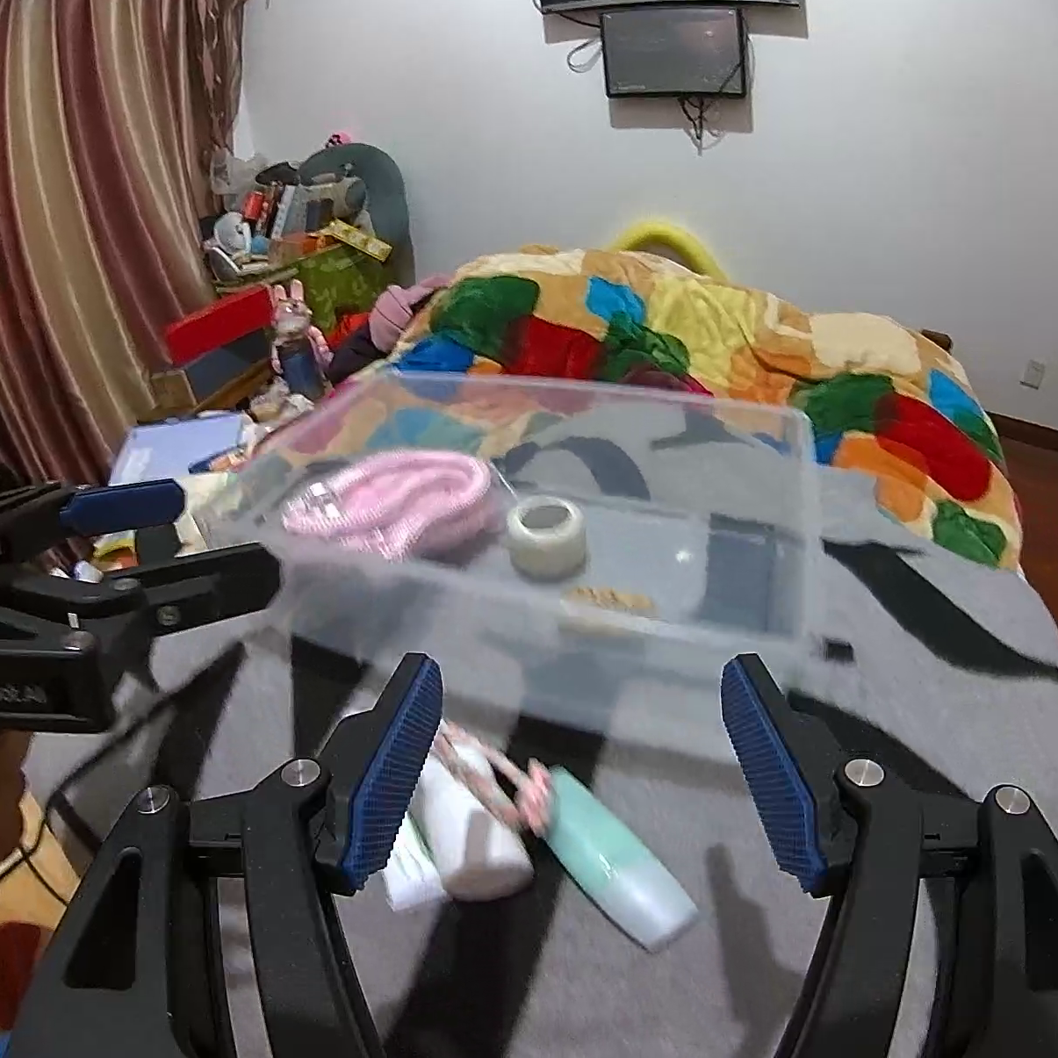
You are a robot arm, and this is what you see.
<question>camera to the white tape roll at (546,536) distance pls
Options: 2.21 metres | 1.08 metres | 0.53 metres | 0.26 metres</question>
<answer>0.26 metres</answer>
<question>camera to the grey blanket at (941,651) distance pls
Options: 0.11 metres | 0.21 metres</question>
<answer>0.21 metres</answer>
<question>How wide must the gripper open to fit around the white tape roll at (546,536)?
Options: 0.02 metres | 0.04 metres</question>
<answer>0.04 metres</answer>
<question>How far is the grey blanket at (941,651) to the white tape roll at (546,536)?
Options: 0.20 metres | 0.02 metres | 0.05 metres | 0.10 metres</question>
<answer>0.20 metres</answer>
